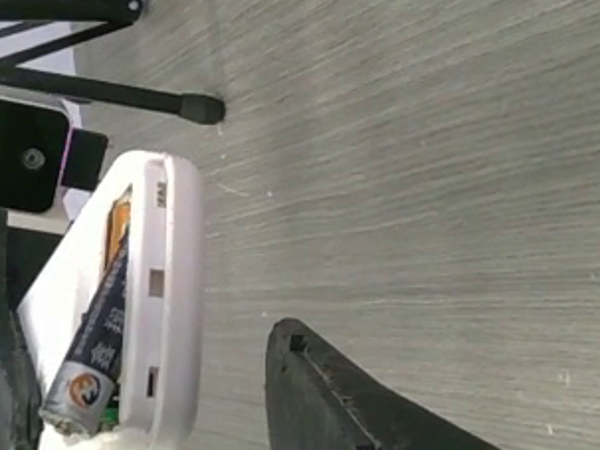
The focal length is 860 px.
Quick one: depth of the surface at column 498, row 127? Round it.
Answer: 0.36 m
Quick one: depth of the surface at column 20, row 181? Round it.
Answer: 0.30 m
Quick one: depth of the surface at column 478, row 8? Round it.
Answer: 0.36 m
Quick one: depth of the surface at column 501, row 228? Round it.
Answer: 0.36 m
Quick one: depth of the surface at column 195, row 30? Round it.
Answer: 0.55 m
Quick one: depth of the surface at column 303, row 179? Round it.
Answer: 0.47 m
